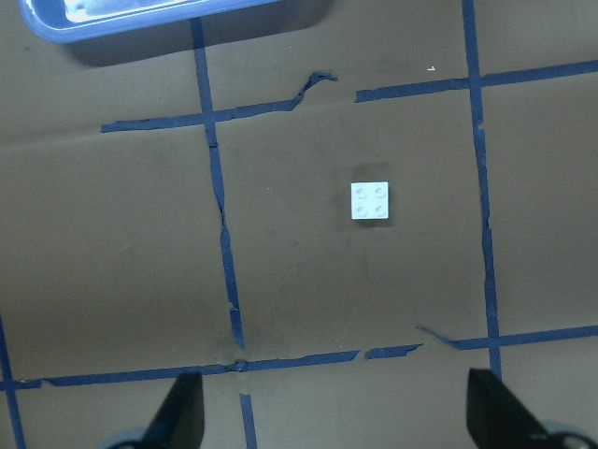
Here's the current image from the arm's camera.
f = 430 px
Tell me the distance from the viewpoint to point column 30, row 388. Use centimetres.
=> I'd estimate 43.4 cm.
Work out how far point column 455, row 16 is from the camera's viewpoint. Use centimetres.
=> Approximately 37.5 cm.
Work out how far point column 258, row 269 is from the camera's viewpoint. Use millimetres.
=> The depth is 408 mm.
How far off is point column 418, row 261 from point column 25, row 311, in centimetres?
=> About 38.2 cm, straight-line.
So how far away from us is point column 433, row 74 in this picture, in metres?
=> Somewhere near 0.381 m.
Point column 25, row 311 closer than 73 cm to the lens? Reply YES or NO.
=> YES.
